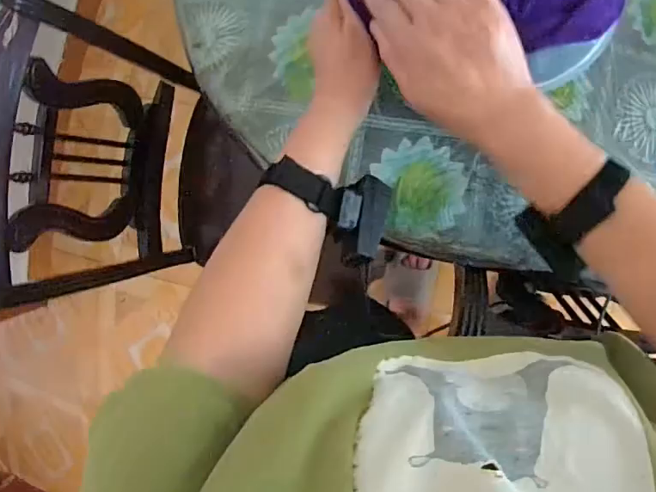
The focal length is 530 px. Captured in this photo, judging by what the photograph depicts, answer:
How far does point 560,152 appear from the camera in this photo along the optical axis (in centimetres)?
32.7

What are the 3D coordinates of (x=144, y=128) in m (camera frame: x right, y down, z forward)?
(-0.345, -0.203, 0.911)

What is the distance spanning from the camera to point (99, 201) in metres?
1.47

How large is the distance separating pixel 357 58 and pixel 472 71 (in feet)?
0.34

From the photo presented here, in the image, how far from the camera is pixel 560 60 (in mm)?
438

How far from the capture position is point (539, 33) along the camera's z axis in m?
0.35

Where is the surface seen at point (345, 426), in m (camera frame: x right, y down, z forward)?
(0.006, 0.090, 0.254)

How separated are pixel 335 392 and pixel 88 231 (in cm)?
75.4

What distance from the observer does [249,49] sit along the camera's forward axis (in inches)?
24.06

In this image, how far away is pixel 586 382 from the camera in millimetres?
274

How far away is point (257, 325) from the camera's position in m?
0.37

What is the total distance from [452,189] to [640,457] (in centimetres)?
41.7

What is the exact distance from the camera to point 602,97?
547mm

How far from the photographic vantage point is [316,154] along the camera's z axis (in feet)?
1.32

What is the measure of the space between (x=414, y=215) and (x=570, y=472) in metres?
0.41

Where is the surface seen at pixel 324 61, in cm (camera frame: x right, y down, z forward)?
(-0.7, -14.8, 41.1)
